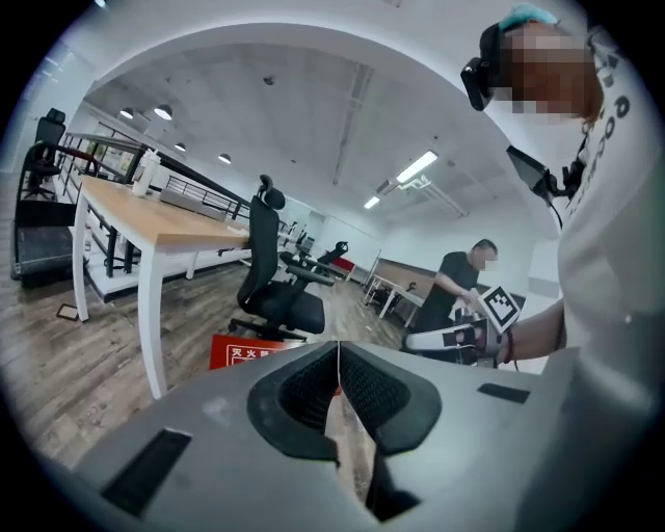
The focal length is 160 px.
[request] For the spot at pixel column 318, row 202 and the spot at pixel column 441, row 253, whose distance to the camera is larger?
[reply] I'd go with the spot at pixel column 318, row 202.
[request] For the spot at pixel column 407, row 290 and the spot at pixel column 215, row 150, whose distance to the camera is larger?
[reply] I'd go with the spot at pixel column 215, row 150.
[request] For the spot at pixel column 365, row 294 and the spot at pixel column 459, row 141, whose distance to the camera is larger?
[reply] I'd go with the spot at pixel column 365, row 294.
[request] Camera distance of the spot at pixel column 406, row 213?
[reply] I'd say 5.00 m.
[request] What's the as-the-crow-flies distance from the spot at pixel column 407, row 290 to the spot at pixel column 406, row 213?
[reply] Looks like 2.88 m.
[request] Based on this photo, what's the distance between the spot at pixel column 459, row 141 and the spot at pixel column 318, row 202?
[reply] I get 4.79 m.
